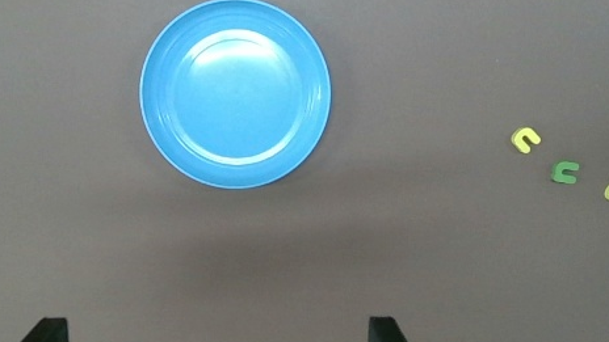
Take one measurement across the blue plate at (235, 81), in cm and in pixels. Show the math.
Real size ≈ 19.6 cm
Edge pixels: (141, 93), (330, 93)
Size in pixels = 330 − 141 = 189 px
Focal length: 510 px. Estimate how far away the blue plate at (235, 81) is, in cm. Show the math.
Depth = focal length × real size ÷ size in pixels = 510 × 19.6 ÷ 189 = 52.9 cm
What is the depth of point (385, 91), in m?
0.542
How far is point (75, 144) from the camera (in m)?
0.561
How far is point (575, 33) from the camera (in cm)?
52.7
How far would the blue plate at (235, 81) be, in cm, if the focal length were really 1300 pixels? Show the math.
Depth = focal length × real size ÷ size in pixels = 1300 × 19.6 ÷ 189 = 134.8 cm
